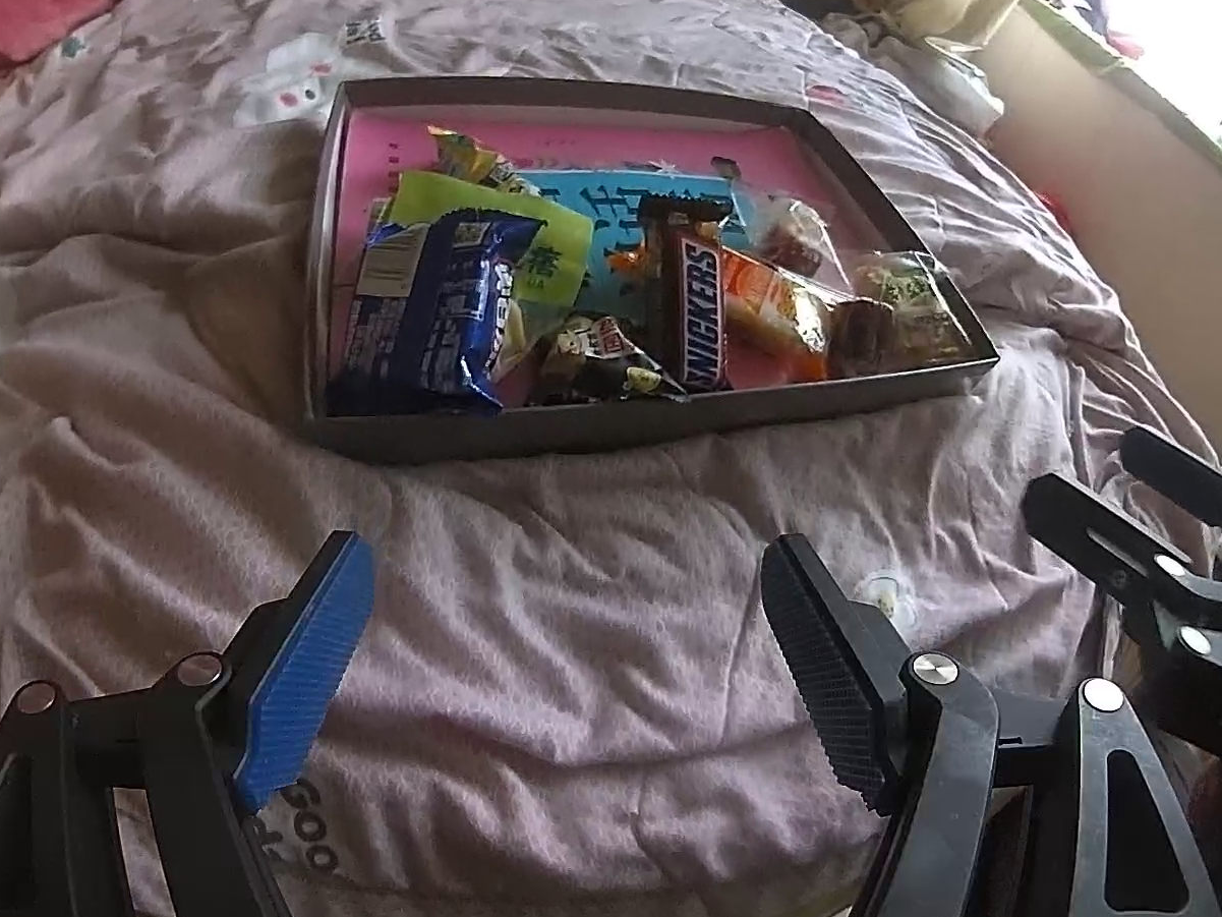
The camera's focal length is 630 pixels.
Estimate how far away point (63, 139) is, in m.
0.272
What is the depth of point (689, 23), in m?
0.607
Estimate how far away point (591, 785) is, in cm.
14.7
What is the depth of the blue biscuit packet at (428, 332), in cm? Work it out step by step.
Physical span ≈ 6.4 cm
Endpoints: (411, 411), (457, 211)
Apparent span = √((457 − 411)² + (411 − 211)²) = 205 px
Depth = focal length × physical span / apparent span = 630 × 6.4 / 205 = 19.7 cm
